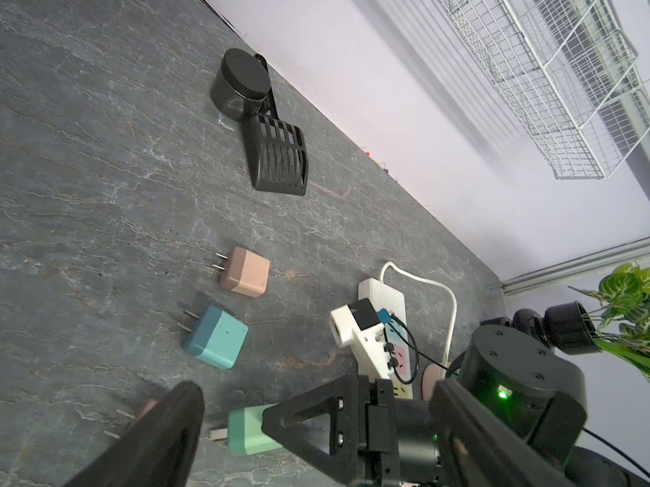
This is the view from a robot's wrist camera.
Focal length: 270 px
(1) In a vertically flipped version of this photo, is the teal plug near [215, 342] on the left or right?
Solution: Left.
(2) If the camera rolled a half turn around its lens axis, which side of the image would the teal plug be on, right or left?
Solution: Right.
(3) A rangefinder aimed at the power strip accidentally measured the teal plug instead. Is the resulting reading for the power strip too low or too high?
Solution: Too low.
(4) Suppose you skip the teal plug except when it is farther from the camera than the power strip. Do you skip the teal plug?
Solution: Yes.
